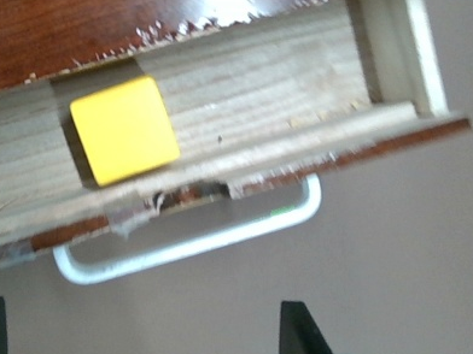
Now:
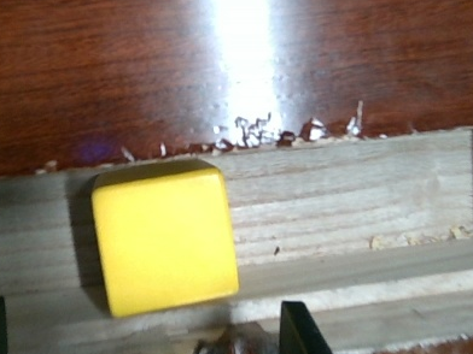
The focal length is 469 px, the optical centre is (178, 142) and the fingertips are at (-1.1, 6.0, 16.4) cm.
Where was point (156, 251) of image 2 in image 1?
[118, 136]
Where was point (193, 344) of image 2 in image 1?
[154, 193]
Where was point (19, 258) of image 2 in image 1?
[36, 173]
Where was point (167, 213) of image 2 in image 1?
[120, 110]
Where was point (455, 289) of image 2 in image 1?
[342, 135]
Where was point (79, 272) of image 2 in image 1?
[79, 177]
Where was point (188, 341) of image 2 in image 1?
[152, 193]
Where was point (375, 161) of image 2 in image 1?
[281, 61]
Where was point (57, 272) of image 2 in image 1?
[64, 179]
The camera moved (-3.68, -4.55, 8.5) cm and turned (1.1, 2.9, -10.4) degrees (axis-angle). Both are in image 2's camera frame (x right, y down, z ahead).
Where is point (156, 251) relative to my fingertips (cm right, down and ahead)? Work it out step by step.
Match in image 1: (118, 136)
Lens distortion: small
With the camera's turn undone = (118, 136) rotated by (-1.1, -2.9, 10.4) degrees = (95, 132)
Parallax in y = 132 - 251 = -119 px
Pixels from centre = 132 - 142 = -10 px
Depth = (focal length * move down - pixels from centre * move ahead) / parallax = (469 * (-4.55) - (-10) * 8.5) / (-119) = (-2133.95 - (-85)) / (-119) = -2048.95 / (-119) = 17.2 cm
Right of the camera = (x - centre x) * depth / focal length = (156 - 178) * 17.2 / 469 = -0.8 cm
Down from the camera = (y - centre y) * depth / focal length = (251 - 142) * 17.2 / 469 = 4.0 cm
From the fingertips = (right, down, depth) - fingertips = (-0.8, 4.0, 17.2) - (-1.1, 6.0, 16.4) = (0.3, -2.0, 0.8) cm
Would closing now pinch that exact spot? no
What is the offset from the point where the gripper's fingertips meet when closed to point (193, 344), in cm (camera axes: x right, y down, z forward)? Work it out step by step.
Match in image 1: (154, 193)
Lens distortion: small
With the camera's turn undone = (154, 193) rotated by (-1.1, -2.9, 10.4) degrees = (120, 195)
Parallax in y = 195 - 344 = -149 px
Pixels from centre = 195 - 142 = 53 px
Depth = (focal length * move down - pixels from centre * move ahead) / parallax = (469 * (-4.55) - 53 * 8.5) / (-149) = (-2133.95 - 450.5) / (-149) = -2584.45 / (-149) = 17.3 cm
Right of the camera = (x - centre x) * depth / focal length = (193 - 178) * 17.3 / 469 = 0.6 cm
Down from the camera = (y - centre y) * depth / focal length = (344 - 142) * 17.3 / 469 = 7.5 cm
From the fingertips = (right, down, depth) - fingertips = (0.6, 7.5, 17.3) - (-1.1, 6.0, 16.4) = (1.7, 1.5, 0.9) cm
Would closing now pinch that exact spot? maybe
